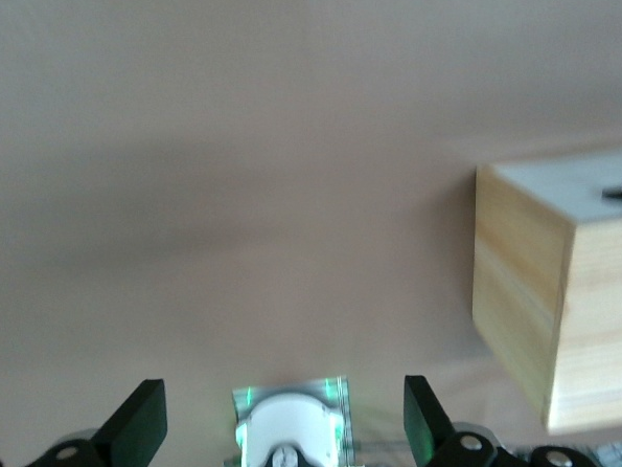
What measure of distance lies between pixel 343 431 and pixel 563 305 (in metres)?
0.47

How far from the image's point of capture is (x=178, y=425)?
687 mm

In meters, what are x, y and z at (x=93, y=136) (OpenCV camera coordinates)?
(-0.262, -0.117, 0.485)

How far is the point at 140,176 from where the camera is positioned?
509 mm

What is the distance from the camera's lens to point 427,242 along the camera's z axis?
0.57m

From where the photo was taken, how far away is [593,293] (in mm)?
370

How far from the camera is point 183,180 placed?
1.687ft

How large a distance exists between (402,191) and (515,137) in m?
0.16

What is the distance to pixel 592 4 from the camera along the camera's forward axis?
46.0 cm

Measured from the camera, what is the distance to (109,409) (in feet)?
2.18

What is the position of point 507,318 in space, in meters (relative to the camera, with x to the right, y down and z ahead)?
(0.242, 0.105, 0.497)

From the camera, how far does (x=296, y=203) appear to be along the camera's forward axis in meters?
0.54

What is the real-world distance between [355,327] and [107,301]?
1.207 ft

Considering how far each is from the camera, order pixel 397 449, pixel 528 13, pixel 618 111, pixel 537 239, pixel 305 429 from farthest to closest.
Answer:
pixel 397 449, pixel 305 429, pixel 618 111, pixel 528 13, pixel 537 239

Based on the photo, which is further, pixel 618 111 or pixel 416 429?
pixel 618 111

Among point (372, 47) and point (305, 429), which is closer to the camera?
point (372, 47)

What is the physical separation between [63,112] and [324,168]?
1.040ft

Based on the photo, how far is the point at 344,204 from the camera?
0.54 m

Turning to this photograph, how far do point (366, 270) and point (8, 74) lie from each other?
49.7 cm

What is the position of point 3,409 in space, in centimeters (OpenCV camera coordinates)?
(-49.3, 28.2, 64.8)

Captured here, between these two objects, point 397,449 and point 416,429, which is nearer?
point 416,429

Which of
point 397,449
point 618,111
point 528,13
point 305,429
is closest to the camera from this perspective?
point 528,13

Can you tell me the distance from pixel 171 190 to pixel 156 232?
0.07 m
